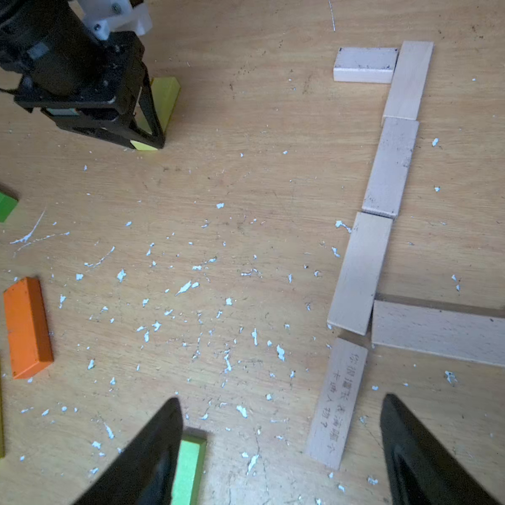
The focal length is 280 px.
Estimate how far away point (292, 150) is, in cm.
28.7
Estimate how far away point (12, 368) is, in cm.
25.9
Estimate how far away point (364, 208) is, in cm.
23.8
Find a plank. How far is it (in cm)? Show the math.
Pixel: (333, 414)
Opposite edges: (318, 398), (353, 408)
Apparent size = √((353 - 318)² + (408 - 398)²) = 36 px
Actual size ≈ 2.4 cm
Depth = focal length × actual size / apparent size = 280 × 2.4 / 36 = 18.7 cm
